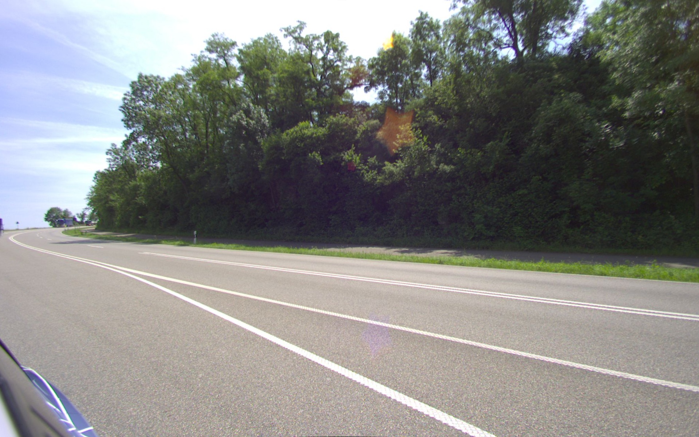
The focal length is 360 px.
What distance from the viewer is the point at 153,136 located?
38219 millimetres

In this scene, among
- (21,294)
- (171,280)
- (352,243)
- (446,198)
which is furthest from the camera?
(352,243)

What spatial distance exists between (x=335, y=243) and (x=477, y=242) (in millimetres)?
9915

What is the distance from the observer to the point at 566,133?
634 inches

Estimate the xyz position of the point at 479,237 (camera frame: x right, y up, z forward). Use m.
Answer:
(7.17, -1.04, 19.21)

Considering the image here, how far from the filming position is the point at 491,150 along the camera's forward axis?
18.5 m

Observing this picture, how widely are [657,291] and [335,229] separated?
813 inches

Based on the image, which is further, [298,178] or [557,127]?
[298,178]

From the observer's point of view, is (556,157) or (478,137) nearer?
(556,157)

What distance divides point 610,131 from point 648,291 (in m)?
11.7

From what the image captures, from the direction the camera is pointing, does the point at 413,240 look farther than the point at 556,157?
Yes

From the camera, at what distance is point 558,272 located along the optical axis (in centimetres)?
1009

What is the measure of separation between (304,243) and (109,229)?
66.5 m

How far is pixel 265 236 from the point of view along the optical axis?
1254 inches

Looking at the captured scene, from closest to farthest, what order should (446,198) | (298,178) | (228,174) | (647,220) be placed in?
(647,220), (446,198), (298,178), (228,174)

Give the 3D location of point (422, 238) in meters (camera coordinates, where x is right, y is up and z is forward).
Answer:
(4.67, -1.22, 21.55)

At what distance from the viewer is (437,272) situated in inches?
405

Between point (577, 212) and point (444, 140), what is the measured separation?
8.84 m

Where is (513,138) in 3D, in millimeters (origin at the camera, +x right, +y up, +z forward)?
(9264, 4191, 19798)

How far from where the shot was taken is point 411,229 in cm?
2252

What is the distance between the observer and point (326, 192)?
2784cm

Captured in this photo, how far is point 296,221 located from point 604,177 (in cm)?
2117

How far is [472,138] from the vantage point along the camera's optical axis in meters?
20.9
